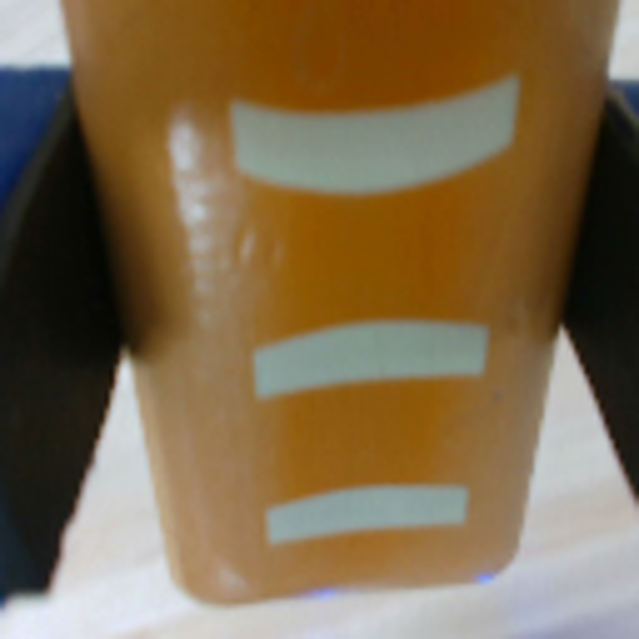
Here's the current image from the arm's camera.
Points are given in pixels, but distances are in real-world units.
| d(pixel (396, 606), pixel (521, 601)) | 0.069 m |
| lens-to-pixel (556, 566) distance | 0.335 m |
| pixel (272, 611) ↔ pixel (82, 536) distance | 0.106 m |
| pixel (396, 606) camera range | 0.347 m |
| pixel (82, 536) distance from lens | 0.320 m |
| pixel (556, 566) ↔ pixel (581, 571) distance | 0.014 m |
